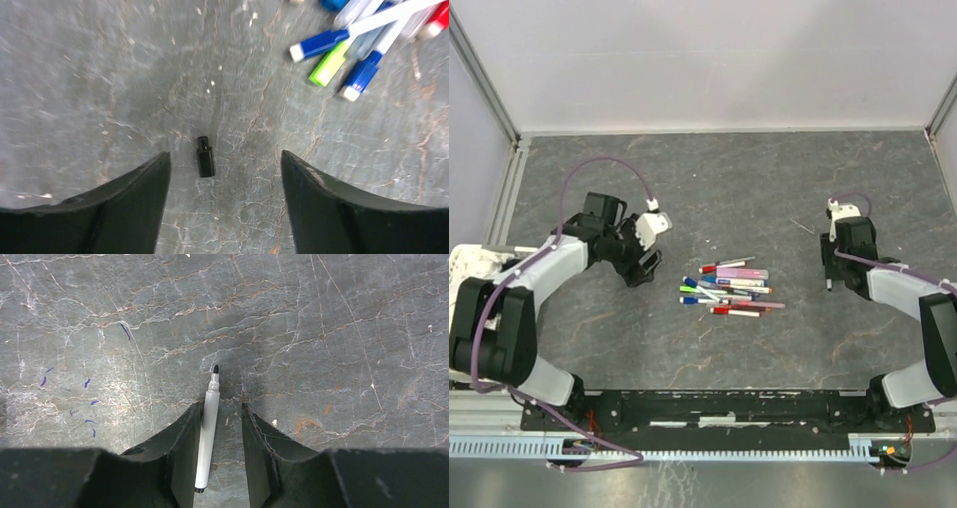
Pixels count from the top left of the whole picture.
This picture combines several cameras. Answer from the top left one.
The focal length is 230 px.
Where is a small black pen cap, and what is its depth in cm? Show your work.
Pixel: (205, 157)
Edge pixels: (202, 136), (207, 177)
Span in pixels = sqrt((207 - 202)**2 + (177 - 136)**2) = 41 px
Actual span ~ 3.5 cm
Depth = focal length * actual span / span in pixels = 230 * 3.5 / 41 = 19.6 cm
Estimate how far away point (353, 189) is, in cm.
8.6
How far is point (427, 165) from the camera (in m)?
0.20
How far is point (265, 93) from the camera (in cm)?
18.7
